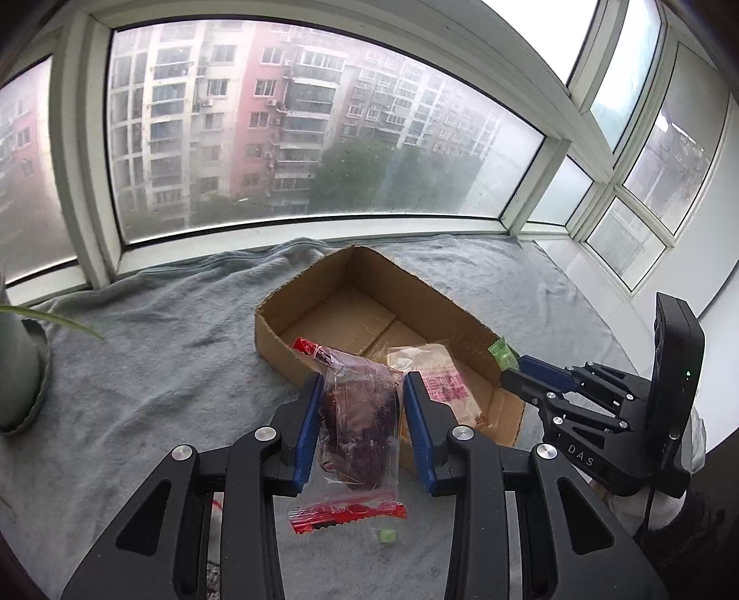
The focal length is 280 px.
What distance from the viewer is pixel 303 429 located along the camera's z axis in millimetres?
78

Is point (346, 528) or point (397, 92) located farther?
point (397, 92)

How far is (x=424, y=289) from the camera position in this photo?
0.322 m

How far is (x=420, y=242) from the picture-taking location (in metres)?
0.506

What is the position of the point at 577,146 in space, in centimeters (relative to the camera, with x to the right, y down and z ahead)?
(56.5, -42.4, 50.2)

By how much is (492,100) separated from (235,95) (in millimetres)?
422

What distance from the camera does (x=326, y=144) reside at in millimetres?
335

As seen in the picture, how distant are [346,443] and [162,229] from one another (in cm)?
35.7

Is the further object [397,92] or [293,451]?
[397,92]

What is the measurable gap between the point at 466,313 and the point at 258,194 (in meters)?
0.303

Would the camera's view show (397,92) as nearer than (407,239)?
Yes

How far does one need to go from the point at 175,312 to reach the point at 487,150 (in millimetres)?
602

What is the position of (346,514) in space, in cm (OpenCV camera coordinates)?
(-0.7, 8.3, 9.0)

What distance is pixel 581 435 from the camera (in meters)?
0.120

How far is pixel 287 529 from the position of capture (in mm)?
167

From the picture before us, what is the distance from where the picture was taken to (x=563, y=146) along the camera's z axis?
1.593 feet

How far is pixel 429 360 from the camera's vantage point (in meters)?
0.274
